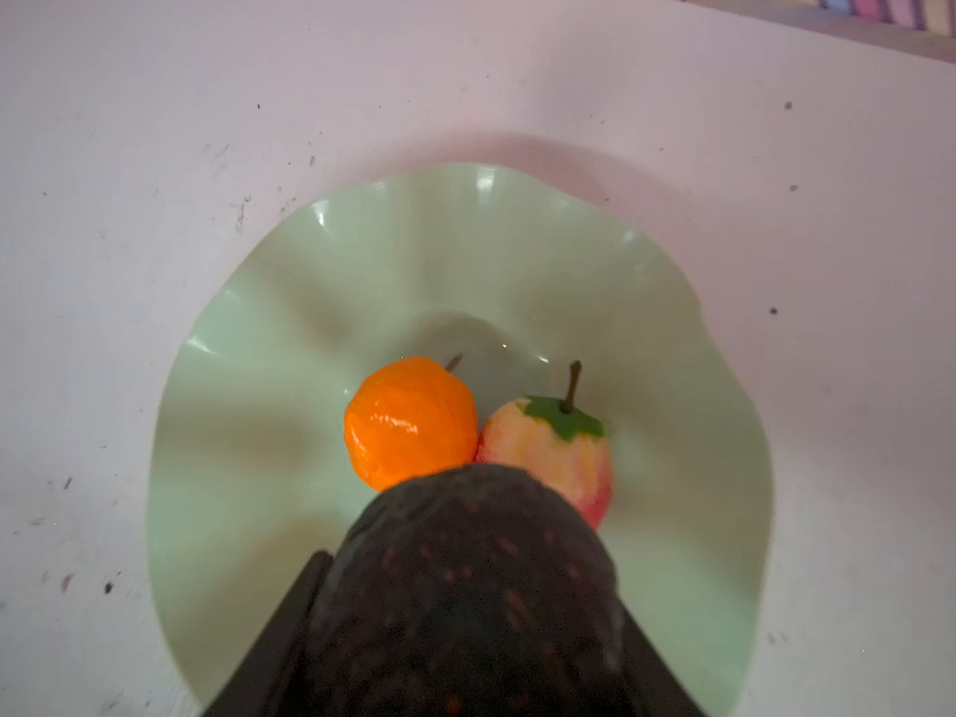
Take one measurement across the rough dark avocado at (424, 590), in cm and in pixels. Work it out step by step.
Real size: about 4.3 cm
Edges: (320, 590), (615, 590)
Size in the image = 615 - 320 = 295 px
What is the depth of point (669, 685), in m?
0.058
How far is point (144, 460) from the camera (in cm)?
23.9
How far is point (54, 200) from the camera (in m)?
0.283
